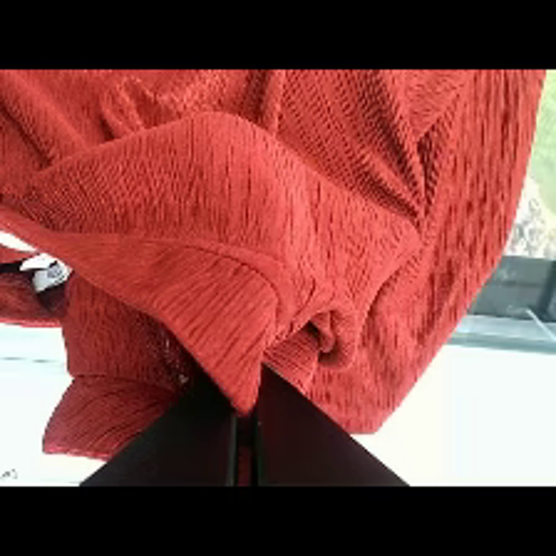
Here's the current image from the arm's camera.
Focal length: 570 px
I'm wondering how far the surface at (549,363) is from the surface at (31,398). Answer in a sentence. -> The 3D distance between the surface at (31,398) and the surface at (549,363) comes to 35.7 cm.
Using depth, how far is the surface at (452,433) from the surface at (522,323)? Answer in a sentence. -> The vector from the surface at (452,433) to the surface at (522,323) has a length of 9.1 cm.
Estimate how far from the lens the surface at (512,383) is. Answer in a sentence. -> The depth of the surface at (512,383) is 40.4 cm.
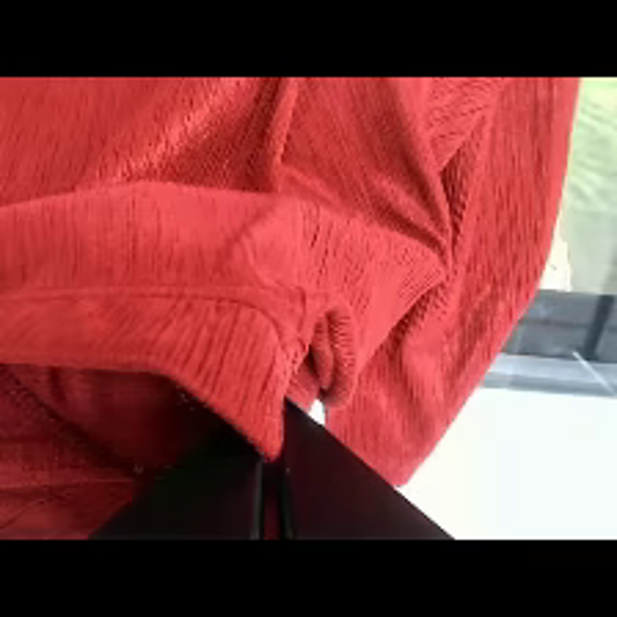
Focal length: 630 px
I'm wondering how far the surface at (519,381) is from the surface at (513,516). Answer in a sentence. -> The 3D distance between the surface at (513,516) and the surface at (519,381) comes to 9.9 cm.
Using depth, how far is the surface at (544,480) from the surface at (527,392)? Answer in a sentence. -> The vector from the surface at (544,480) to the surface at (527,392) has a length of 6.6 cm.
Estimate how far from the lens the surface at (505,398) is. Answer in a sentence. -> The depth of the surface at (505,398) is 40.3 cm.
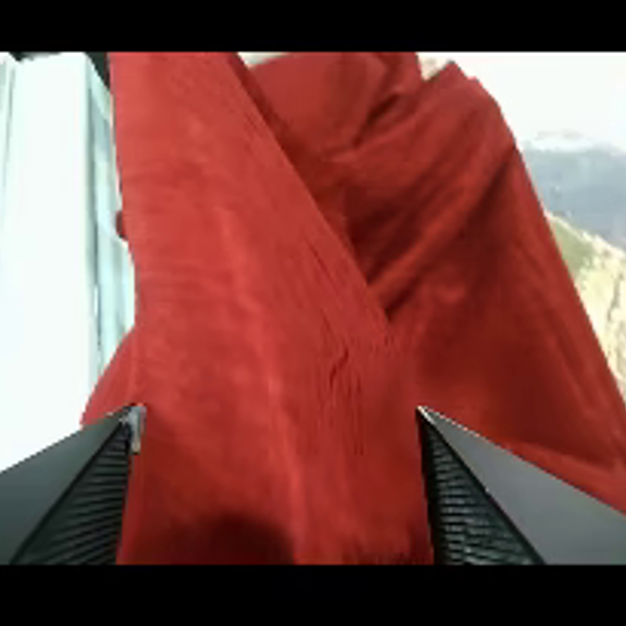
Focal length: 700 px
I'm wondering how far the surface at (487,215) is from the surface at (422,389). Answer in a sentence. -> The 3D distance between the surface at (422,389) and the surface at (487,215) comes to 12.3 cm.
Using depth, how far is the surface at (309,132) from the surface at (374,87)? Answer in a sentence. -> The vector from the surface at (309,132) to the surface at (374,87) has a length of 6.2 cm.
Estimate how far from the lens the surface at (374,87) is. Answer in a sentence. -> The depth of the surface at (374,87) is 54.7 cm.
